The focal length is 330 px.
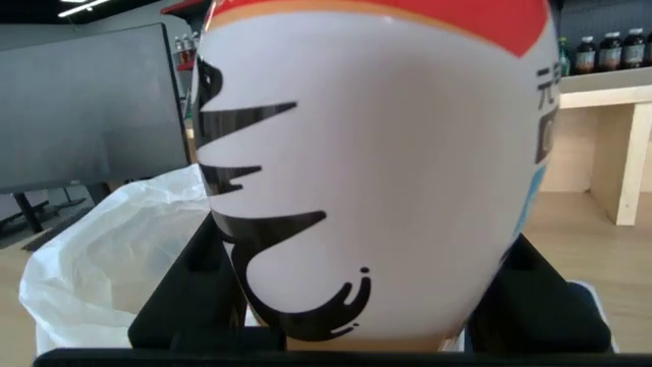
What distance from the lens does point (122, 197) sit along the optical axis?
0.413 m

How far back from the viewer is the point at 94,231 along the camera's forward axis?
0.386m

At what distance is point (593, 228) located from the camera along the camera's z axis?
41.8 cm

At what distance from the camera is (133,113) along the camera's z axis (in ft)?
2.136

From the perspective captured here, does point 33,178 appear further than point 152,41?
Yes

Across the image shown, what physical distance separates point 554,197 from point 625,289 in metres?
0.202

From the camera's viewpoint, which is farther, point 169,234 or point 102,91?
point 102,91

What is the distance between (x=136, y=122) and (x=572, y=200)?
757 millimetres

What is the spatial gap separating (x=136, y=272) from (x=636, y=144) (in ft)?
2.040

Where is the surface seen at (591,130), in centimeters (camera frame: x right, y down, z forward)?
(36.7, -7.4, 46.5)

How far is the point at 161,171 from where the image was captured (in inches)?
26.06

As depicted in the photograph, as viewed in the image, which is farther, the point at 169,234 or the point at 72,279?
the point at 169,234

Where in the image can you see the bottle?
[372, 162]

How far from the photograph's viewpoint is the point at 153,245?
0.463 metres

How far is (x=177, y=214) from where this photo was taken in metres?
0.467

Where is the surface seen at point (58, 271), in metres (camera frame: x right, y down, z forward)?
(-0.280, 0.091, 0.353)

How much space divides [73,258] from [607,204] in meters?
0.650

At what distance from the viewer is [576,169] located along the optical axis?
49.6 centimetres
